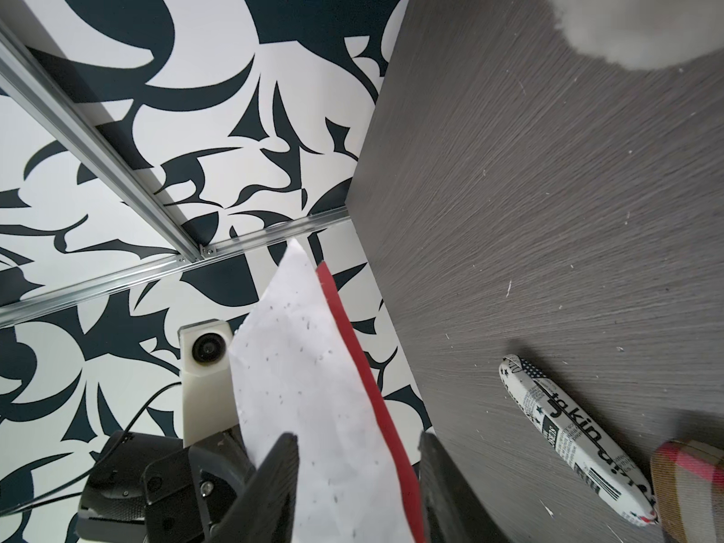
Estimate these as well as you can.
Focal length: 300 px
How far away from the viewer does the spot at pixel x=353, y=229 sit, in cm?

85.7

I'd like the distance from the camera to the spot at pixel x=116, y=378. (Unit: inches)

26.9

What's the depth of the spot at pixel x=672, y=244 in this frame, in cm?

19.2

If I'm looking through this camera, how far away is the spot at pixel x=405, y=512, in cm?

8.9

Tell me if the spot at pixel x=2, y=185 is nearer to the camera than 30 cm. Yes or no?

no

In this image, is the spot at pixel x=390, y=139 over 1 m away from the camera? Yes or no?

no

